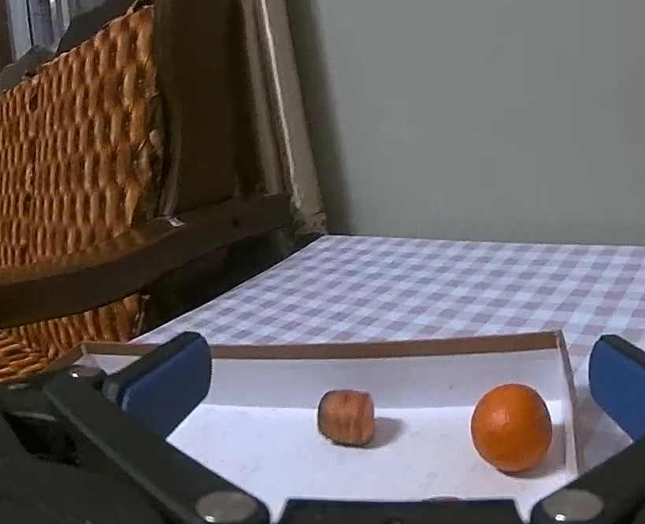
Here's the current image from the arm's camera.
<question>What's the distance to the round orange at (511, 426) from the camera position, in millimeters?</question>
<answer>The depth is 238 mm.</answer>
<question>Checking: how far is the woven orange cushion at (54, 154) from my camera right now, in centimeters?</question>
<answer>About 90.5 cm.</answer>
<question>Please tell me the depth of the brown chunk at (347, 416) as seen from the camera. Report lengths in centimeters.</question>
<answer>Roughly 30.2 cm from the viewpoint.</answer>
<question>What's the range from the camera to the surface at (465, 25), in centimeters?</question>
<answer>Roughly 57.8 cm from the viewpoint.</answer>
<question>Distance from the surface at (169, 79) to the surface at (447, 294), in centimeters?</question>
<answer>My estimate is 42.4 cm.</answer>
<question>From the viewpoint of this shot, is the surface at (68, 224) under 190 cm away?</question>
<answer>Yes.</answer>
